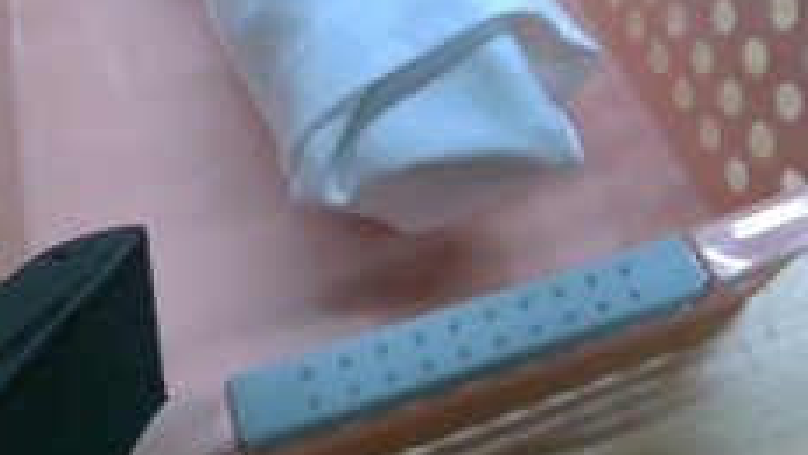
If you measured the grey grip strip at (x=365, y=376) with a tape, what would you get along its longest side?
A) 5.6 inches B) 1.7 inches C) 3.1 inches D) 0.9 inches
C
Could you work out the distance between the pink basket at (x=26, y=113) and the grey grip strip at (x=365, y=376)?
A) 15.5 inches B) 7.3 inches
B
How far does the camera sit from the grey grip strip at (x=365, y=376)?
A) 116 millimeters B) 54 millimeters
A
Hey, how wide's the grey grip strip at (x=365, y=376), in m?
0.011 meters
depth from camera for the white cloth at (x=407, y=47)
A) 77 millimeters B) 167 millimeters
B
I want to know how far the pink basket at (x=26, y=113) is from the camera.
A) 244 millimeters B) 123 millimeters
A
